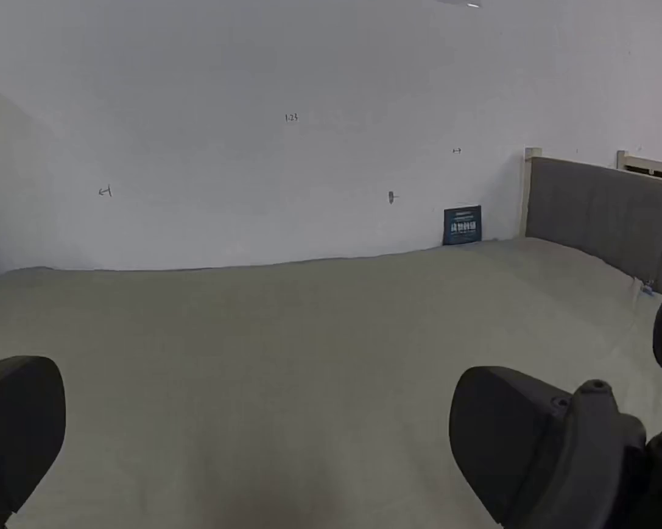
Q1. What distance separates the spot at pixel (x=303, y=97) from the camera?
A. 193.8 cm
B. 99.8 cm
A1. B.

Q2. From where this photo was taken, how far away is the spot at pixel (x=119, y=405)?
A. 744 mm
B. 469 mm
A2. B.

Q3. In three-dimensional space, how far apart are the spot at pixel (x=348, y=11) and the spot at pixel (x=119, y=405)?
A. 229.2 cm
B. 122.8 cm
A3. B.

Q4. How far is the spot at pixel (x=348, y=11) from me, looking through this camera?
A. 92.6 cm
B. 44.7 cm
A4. A.

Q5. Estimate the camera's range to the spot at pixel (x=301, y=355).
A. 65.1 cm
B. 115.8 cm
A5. A.

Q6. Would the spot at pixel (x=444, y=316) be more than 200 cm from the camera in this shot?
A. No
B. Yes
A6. A.

